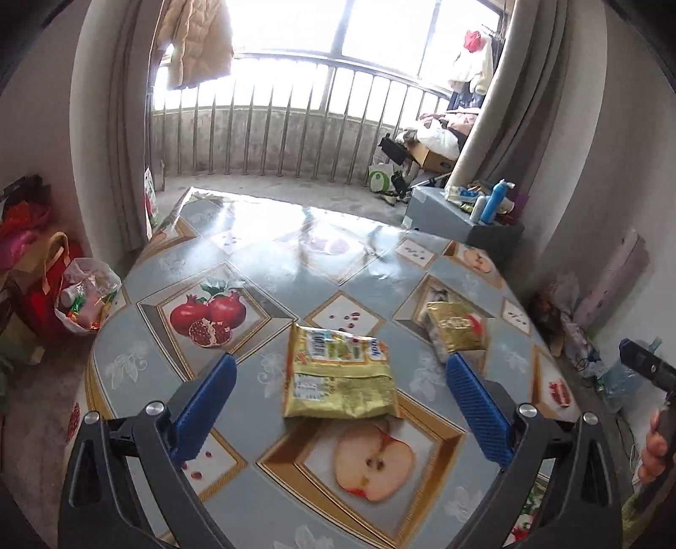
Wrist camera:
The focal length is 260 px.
depth of point <501, 155>
I need it in centimetres. A rough figure will do.
105
depth of point <497, 278>
I need it in centimetres. A rough figure will do.
42
depth of point <384, 328>
I need it in centimetres. A rough figure will do.
28
depth of point <373, 95>
I need it in centimetres. A rough figure will do.
164
depth of point <333, 249>
I need it in centimetres. A rough figure will do.
39
depth of point <160, 322>
I need it in centimetres. A rough figure will do.
22
